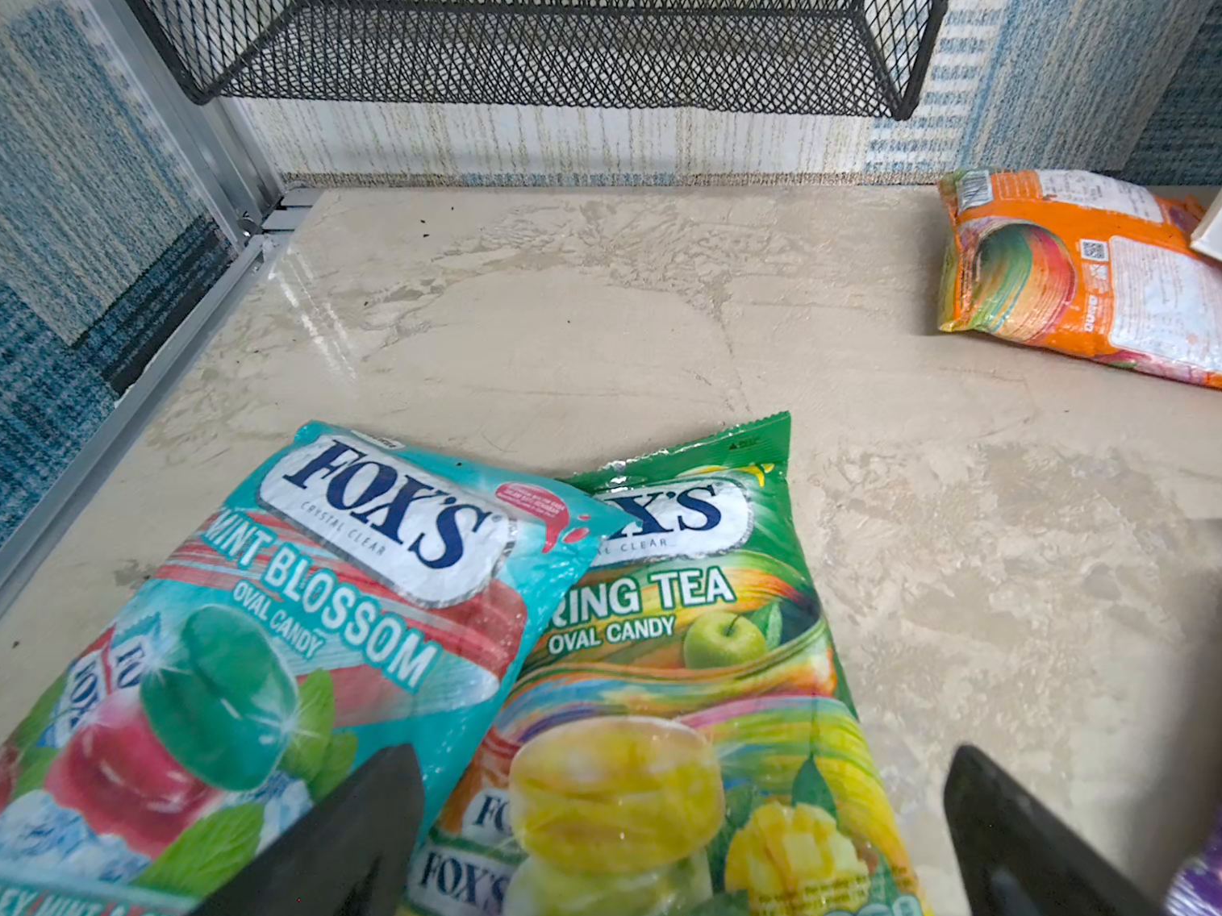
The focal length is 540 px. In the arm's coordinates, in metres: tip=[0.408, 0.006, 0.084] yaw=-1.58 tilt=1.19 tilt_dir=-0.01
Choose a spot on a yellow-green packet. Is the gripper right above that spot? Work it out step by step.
Yellow-green packet: at (653, 711)
Spot straight below the gripper: (671, 830)
Offset right in the picture ≈ -0.005 m
Offset up in the picture ≈ 0.025 m
Picture right, in the arm's axes = (cos(yaw), sin(yaw)) = (cos(-1.58), sin(-1.58)) = (-0.009, -1.000)
Picture up, in the arm's axes = (-sin(yaw), cos(yaw)) = (1.000, -0.009)
Move = offset right × picture right + offset up × picture up = -0.005 × (-0.009, -1.000) + 0.025 × (1.000, -0.009) = (0.025, 0.005) m
Target = tip + move = (0.408, 0.006) + (0.025, 0.005) = (0.433, 0.011) m
Length of the move = √(0.025² + 0.005²) = 0.025 m
Lined up (within 0.02 m)? 0.025 ≥ 0.02, so no
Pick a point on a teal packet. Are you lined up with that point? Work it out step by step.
Teal packet: at (285, 637)
Spot straight below the gripper: (671, 830)
Offset right in the picture ≈ -0.099 m
Offset up in the picture ≈ 0.038 m
Picture right, in the arm's axes = (cos(yaw), sin(yaw)) = (cos(-1.58), sin(-1.58)) = (-0.009, -1.000)
Picture up, in the arm's axes = (-sin(yaw), cos(yaw)) = (1.000, -0.009)
Move = offset right × picture right + offset up × picture up = -0.099 × (-0.009, -1.000) + 0.038 × (1.000, -0.009) = (0.039, 0.099) m
Target = tip + move = (0.408, 0.006) + (0.039, 0.099) = (0.447, 0.105) m
Length of the move = √(0.039² + 0.099²) = 0.106 m
Lined up (within 0.02 m)? 0.106 ≥ 0.02, so no
